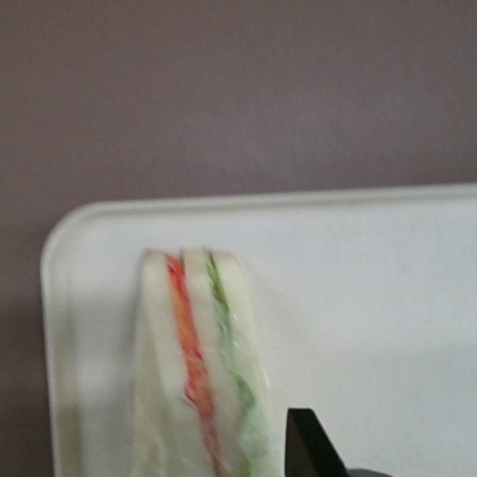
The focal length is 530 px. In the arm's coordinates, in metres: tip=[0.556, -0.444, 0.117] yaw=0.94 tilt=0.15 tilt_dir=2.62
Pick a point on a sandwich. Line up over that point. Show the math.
Sandwich: pixel (197, 418)
Where the gripper would land: (144, 373)
Offset right in the image ~ 0.020 m
Offset up in the image ~ -0.012 m
Image right, in the arm's axes = (cos(yaw), sin(yaw)) = (cos(0.94), sin(0.94)) = (0.590, 0.808)
Image up, in the arm's axes = (-sin(yaw), cos(yaw)) = (-0.808, 0.590)
Move = offset right * image right + offset up * image up = 0.020 * (0.590, 0.808) + (-0.012) * (-0.808, 0.590) = (0.021, 0.009) m
Target = tip + move = (0.556, -0.444) + (0.021, 0.009) = (0.577, -0.435) m
Length of the move = sqrt(0.021**2 + 0.009**2) = 0.023 m
Already lined up (within 0.02 m)? 0.023 >= 0.02, so no
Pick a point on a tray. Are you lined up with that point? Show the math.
Tray: pixel (443, 323)
Where the gripper would land: (144, 373)
Offset right in the image ~ 0.153 m
Offset up in the image ~ 0.008 m
Image right, in the arm's axes = (cos(yaw), sin(yaw)) = (cos(0.94), sin(0.94)) = (0.590, 0.808)
Image up, in the arm's axes = (-sin(yaw), cos(yaw)) = (-0.808, 0.590)
Move = offset right * image right + offset up * image up = 0.153 * (0.590, 0.808) + 0.008 * (-0.808, 0.590) = (0.084, 0.128) m
Target = tip + move = (0.556, -0.444) + (0.084, 0.128) = (0.640, -0.316) m
Length of the move = sqrt(0.084**2 + 0.128**2) = 0.153 m
Lined up (within 0.02 m)? 0.153 >= 0.02, so no
